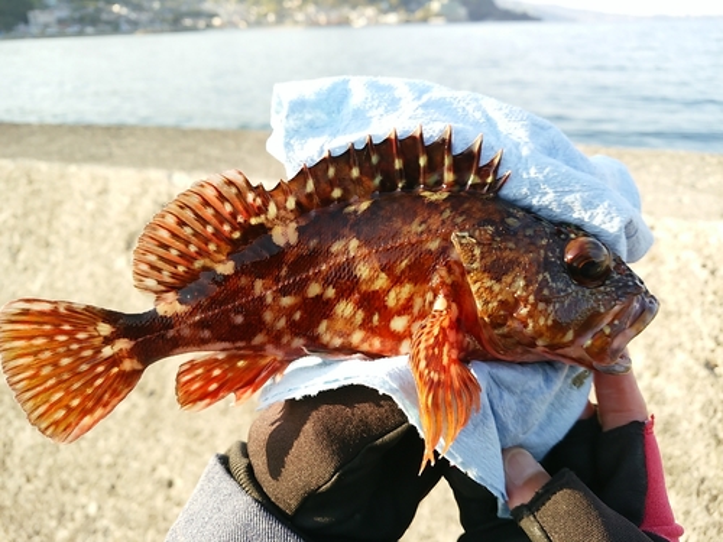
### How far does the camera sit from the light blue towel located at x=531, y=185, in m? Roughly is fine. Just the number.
0.30

